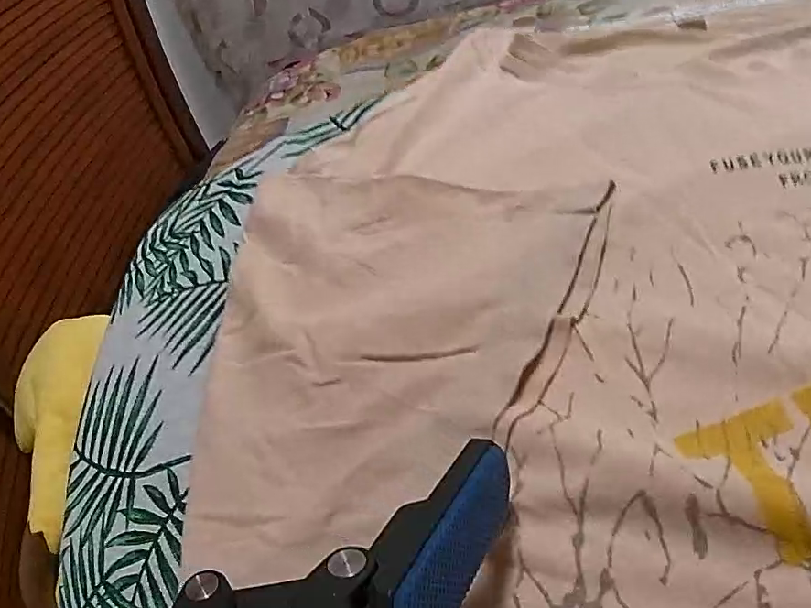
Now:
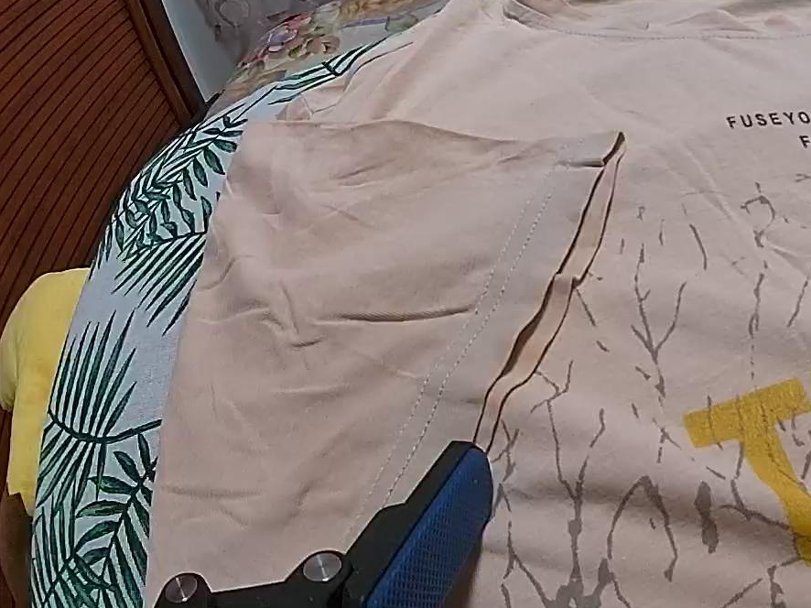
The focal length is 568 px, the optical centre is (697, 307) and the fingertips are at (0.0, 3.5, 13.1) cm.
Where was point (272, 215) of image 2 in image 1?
[290, 265]
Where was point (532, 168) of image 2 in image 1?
[531, 217]
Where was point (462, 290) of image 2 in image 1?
[471, 331]
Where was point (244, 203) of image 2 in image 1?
[264, 254]
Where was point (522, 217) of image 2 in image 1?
[523, 262]
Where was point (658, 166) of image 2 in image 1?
[647, 210]
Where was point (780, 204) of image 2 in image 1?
[761, 241]
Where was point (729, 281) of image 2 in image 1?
[714, 314]
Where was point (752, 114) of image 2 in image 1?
[734, 157]
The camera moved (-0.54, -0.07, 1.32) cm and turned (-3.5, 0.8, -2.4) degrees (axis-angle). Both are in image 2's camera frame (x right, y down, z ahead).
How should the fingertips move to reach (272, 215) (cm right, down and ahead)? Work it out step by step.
Same point in image 1: (290, 265)
Lens distortion: too large to triangulate
Depth: about 15.5 cm
Right of the camera: about -14.8 cm
Down from the camera: about -3.2 cm
Offset = (right, down, depth) - fingertips = (-14.8, -3.2, 15.5) - (0.0, 3.5, 13.1) = (-14.8, -6.7, 2.4) cm
Between the fingers? no
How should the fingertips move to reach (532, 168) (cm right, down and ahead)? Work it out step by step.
Same point in image 1: (531, 217)
Lens distortion: small
Corrected for the turn = (531, 217) rotated by (3.5, -0.8, 2.4) degrees = (525, 173)
Shift in x = 525 - 532 = -7 px, too small to triangulate
Depth: about 17.1 cm
Right of the camera: about -5.2 cm
Down from the camera: about -4.4 cm
Offset = (right, down, depth) - fingertips = (-5.2, -4.4, 17.1) - (0.0, 3.5, 13.1) = (-5.2, -7.9, 4.0) cm
Between the fingers? no
